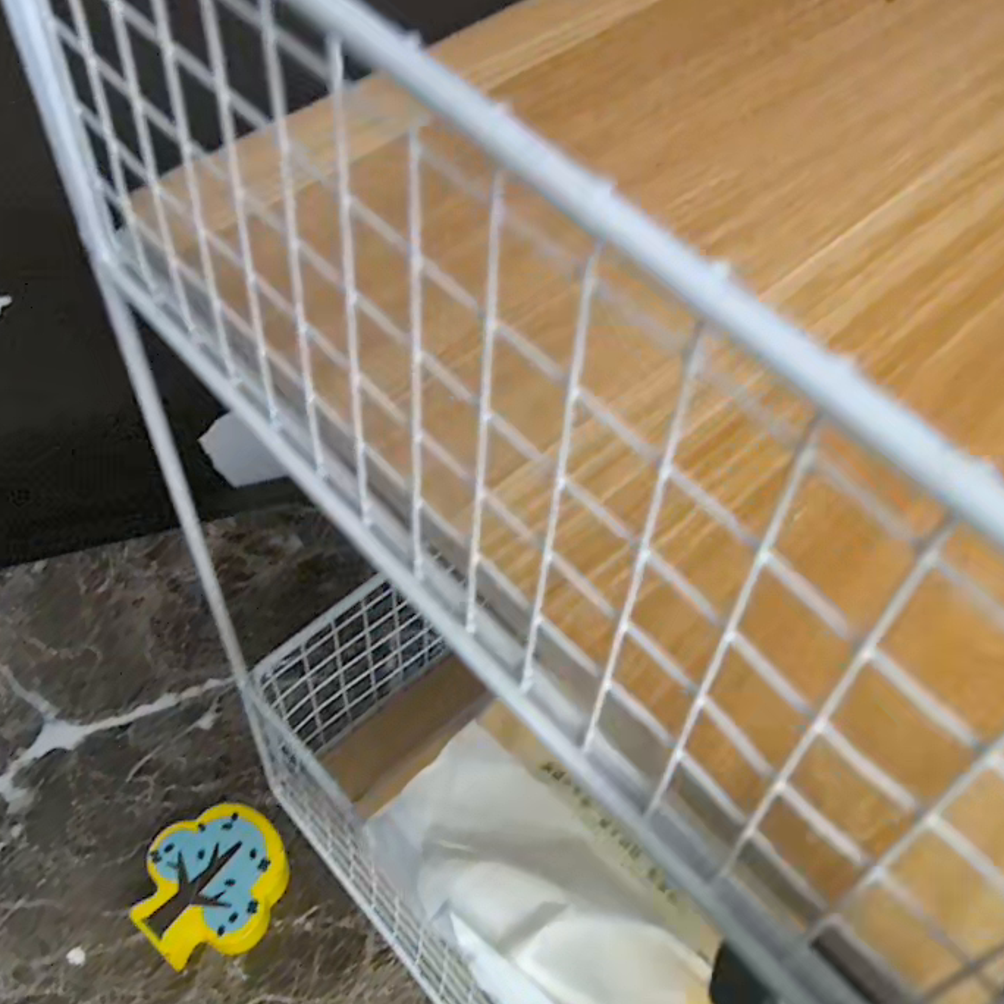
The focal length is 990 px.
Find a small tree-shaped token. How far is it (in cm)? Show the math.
Location: (219, 871)
Endpoints: (181, 822), (237, 953)
Span in pixels = sqrt((237 - 181)^2 + (953 - 822)^2) = 142 px
Actual span: about 5.0 cm
Depth = focal length * actual span / span in pixels = 990 * 5.0 / 142 = 34.9 cm
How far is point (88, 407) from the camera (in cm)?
42.7
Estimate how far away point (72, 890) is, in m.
0.37
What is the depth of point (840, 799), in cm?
13.0
